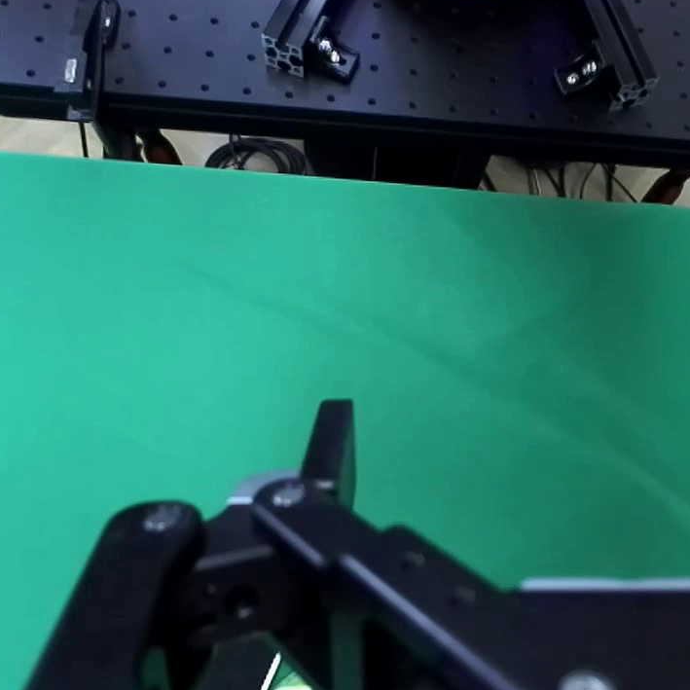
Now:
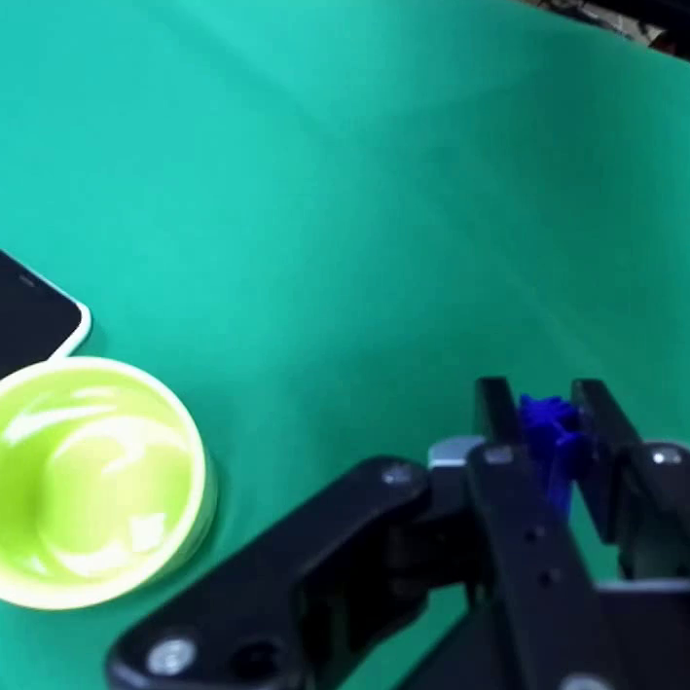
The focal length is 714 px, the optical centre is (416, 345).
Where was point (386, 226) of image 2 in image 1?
[512, 453]
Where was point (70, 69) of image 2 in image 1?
[216, 386]
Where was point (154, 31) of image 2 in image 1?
[273, 329]
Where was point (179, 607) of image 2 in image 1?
on the gripper
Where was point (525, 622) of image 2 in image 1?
on the gripper
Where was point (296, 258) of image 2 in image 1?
[445, 506]
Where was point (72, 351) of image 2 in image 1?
hidden
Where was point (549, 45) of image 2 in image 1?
[604, 235]
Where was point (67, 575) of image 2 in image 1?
out of view
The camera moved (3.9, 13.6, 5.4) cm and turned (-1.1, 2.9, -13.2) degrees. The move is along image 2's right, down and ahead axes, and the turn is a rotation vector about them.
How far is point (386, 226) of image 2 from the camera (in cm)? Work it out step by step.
In image 1: (512, 453)
Lens distortion: small
Without the rotation = (512, 453) rotated by (1.1, -2.9, 13.2) degrees = (450, 453)
Disparity in y = 453 - 226 = 227 px
Pixels from centre = 453 - 345 = 108 px
Depth = (focal length * move down - pixels from centre * move ahead) / disparity = (714 * 13.6 - 108 * 5.4) / 227 = (9710.4 - 583.2) / 227 = 9127.2 / 227 = 40.2 cm
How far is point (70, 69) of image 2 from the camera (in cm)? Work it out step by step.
In image 1: (216, 386)
Lens distortion: small
Without the rotation = (216, 386) rotated by (1.1, -2.9, 13.2) degrees = (174, 321)
Disparity in y = 321 - 69 = 252 px
Pixels from centre = 321 - 345 = -24 px
Depth = (focal length * move down - pixels from centre * move ahead) / disparity = (714 * 13.6 - (-24) * 5.4) / 252 = (9710.4 - (-129.6)) / 252 = 9840 / 252 = 39.0 cm
